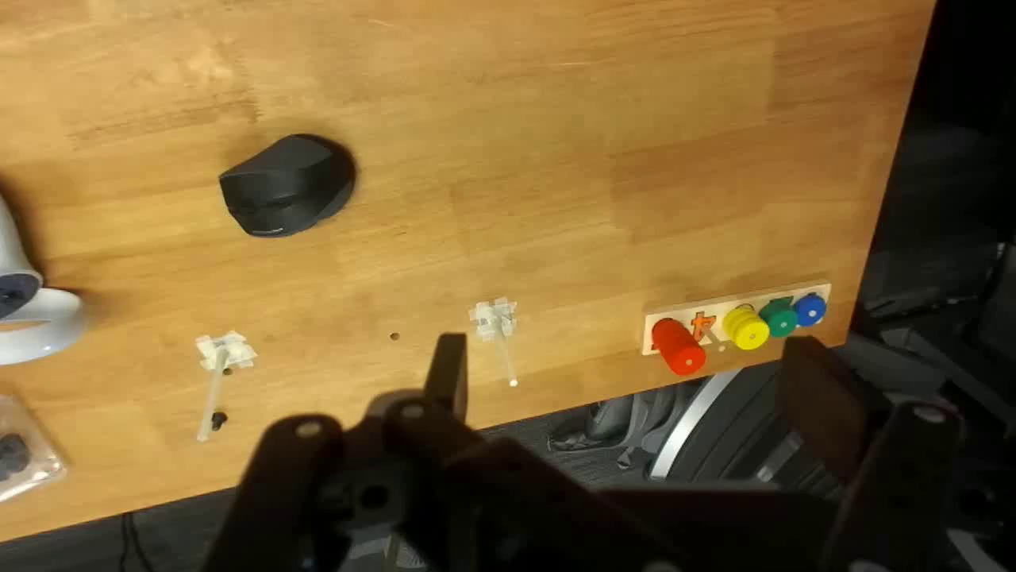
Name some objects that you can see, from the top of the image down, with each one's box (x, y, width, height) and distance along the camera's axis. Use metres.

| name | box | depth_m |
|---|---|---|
| black computer mouse | [219, 134, 137, 104] | 0.436 |
| white plastic device | [0, 198, 86, 167] | 0.458 |
| wooden peg board | [642, 281, 190, 74] | 0.621 |
| blue cylinder | [794, 293, 33, 34] | 0.628 |
| white zip tie mount | [469, 297, 49, 90] | 0.582 |
| yellow cylinder | [723, 306, 47, 44] | 0.603 |
| red cylinder | [652, 319, 54, 57] | 0.575 |
| white zip tie mount | [195, 330, 62, 41] | 0.544 |
| white plastic device | [195, 331, 62, 111] | 0.540 |

